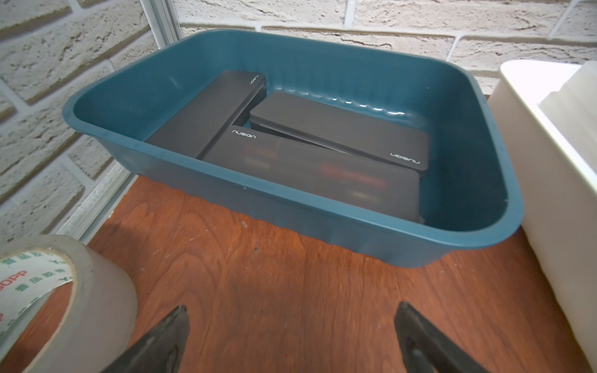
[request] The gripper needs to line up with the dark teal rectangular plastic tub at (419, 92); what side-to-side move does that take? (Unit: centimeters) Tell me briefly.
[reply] Best guess: 16.2 cm right.
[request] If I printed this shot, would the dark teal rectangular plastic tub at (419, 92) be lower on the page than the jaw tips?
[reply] No.
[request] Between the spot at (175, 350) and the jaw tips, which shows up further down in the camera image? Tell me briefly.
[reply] The spot at (175, 350) is further down in the camera image.
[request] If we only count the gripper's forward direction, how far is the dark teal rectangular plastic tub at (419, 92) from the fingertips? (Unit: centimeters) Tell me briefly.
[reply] 23.1 cm or so.
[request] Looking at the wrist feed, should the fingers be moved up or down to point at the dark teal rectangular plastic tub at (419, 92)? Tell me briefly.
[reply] Direction: up.
